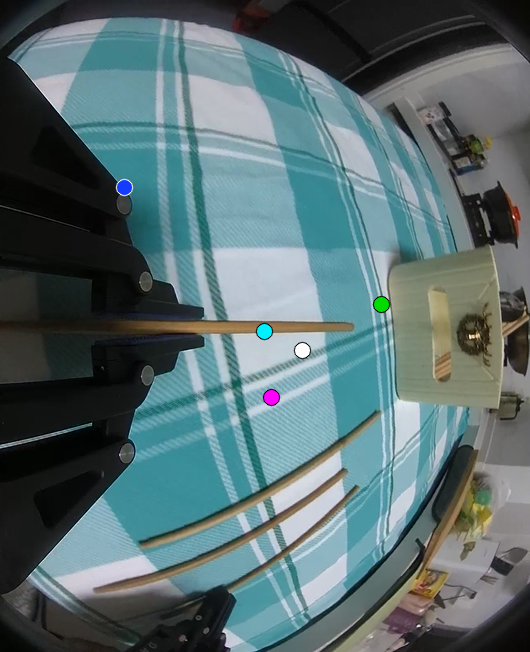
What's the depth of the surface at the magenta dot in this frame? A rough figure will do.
15 cm
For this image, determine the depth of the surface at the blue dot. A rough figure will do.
11 cm
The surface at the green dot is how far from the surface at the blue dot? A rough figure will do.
24 cm
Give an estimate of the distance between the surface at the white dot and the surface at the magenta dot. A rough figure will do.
4 cm
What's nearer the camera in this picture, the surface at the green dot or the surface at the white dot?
The surface at the white dot
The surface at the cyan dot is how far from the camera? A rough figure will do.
15 cm
